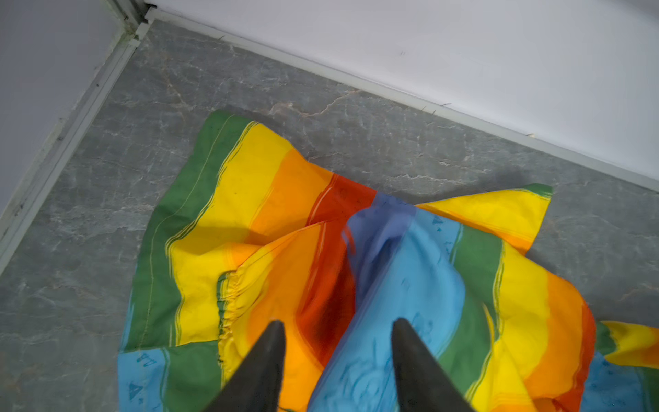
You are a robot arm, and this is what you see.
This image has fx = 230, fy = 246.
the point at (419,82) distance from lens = 359 millimeters
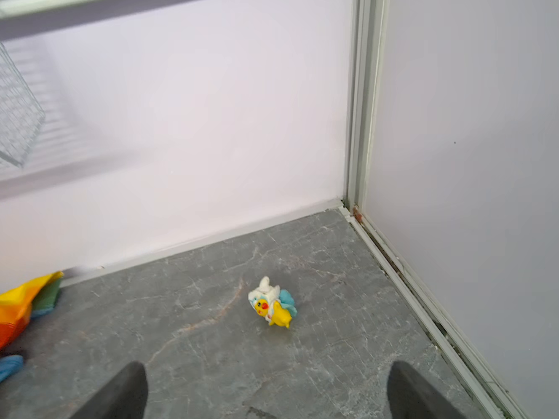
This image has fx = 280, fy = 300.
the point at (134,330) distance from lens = 414 millimeters
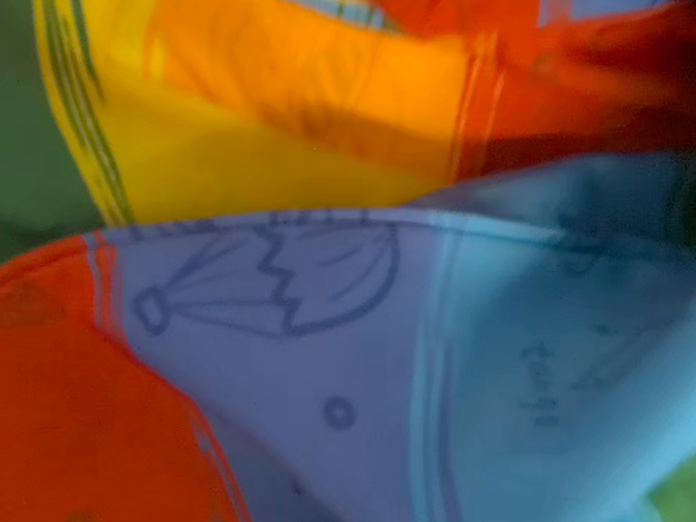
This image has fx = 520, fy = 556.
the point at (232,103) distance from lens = 97 millimeters
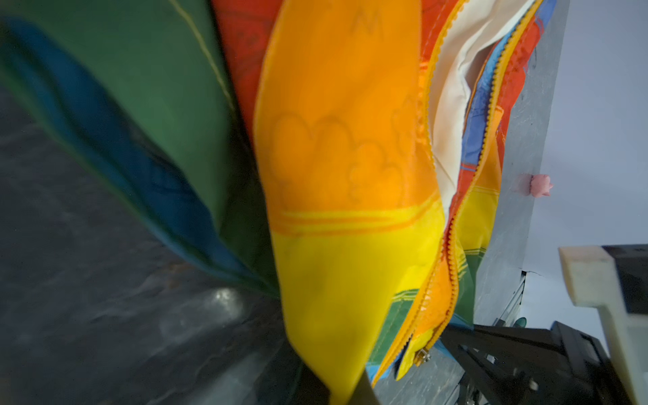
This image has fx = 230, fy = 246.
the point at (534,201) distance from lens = 498 millimeters
